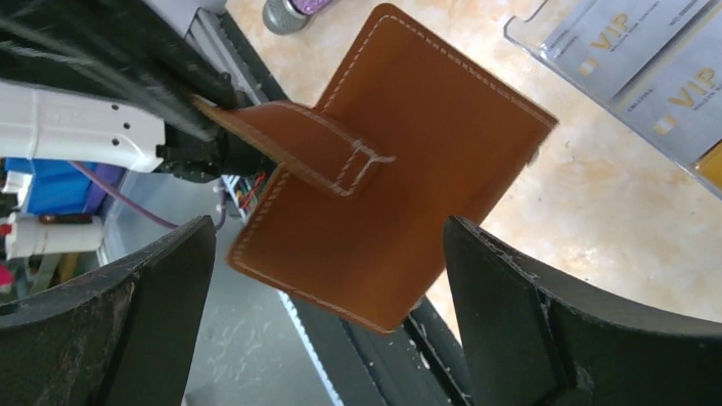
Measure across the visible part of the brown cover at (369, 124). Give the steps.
Real span ~ 10.0 cm
Opposite edges: (261, 280), (433, 33)
Span in pixels = sqrt((433 - 261)**2 + (280 - 33)**2) = 301 px
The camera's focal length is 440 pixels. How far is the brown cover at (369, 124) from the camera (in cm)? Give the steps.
Depth = focal length * real span / span in pixels = 440 * 10.0 / 301 = 14.6 cm
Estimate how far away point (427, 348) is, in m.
0.398
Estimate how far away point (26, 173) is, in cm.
89.8
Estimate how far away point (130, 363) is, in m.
0.087
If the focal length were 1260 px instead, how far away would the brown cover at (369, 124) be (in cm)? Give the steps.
Depth = focal length * real span / span in pixels = 1260 * 10.0 / 301 = 41.9 cm
